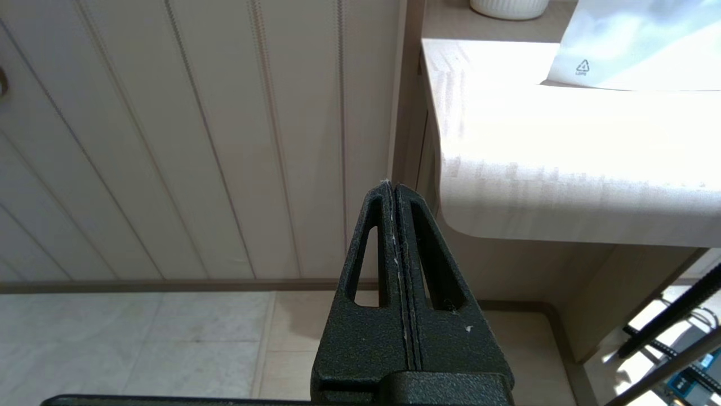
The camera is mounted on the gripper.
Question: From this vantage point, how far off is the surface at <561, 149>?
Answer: around 28.9 cm

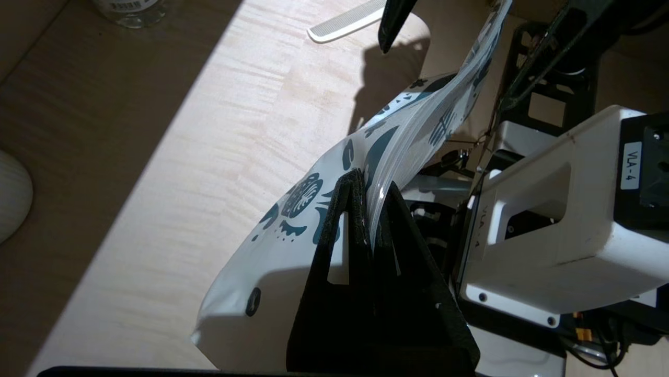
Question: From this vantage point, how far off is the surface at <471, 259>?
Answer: around 47.0 cm

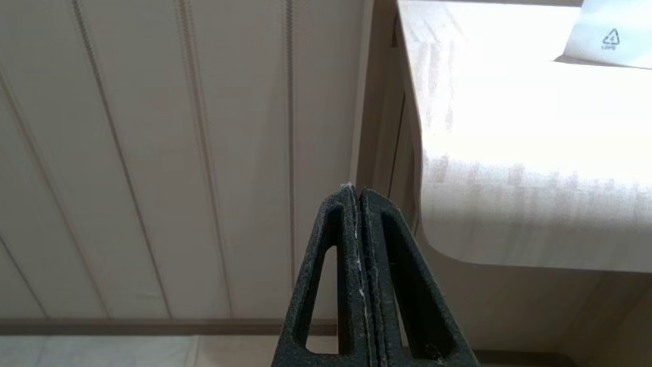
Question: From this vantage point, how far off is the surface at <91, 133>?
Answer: around 61.0 cm

